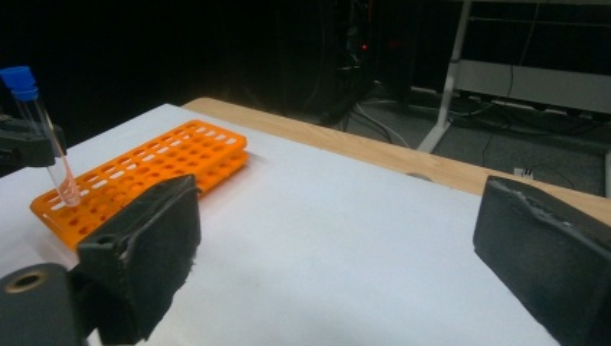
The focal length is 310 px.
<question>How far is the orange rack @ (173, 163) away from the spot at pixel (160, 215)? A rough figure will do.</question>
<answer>36 cm or so.</answer>
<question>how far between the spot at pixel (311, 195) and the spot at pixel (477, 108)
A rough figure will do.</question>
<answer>Around 187 cm, point to point.</answer>
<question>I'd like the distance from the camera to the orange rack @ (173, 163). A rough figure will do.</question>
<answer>Estimated at 41 cm.</answer>
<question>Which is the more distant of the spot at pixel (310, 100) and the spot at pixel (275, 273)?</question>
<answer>The spot at pixel (310, 100) is the more distant one.</answer>
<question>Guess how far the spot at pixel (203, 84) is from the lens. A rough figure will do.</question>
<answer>Estimated at 159 cm.</answer>
